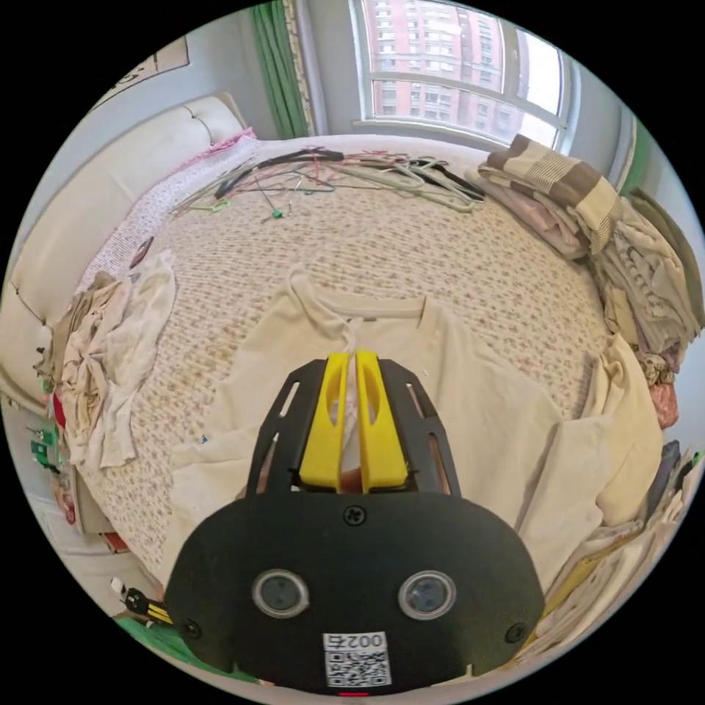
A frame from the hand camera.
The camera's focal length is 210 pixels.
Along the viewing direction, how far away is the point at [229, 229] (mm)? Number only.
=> 411
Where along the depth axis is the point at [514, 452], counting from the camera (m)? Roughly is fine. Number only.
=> 0.18
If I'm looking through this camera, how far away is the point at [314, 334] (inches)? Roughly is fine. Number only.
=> 10
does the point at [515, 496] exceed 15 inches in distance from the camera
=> no
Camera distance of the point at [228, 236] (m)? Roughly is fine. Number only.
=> 0.40
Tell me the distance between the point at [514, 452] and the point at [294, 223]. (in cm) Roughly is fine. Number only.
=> 55
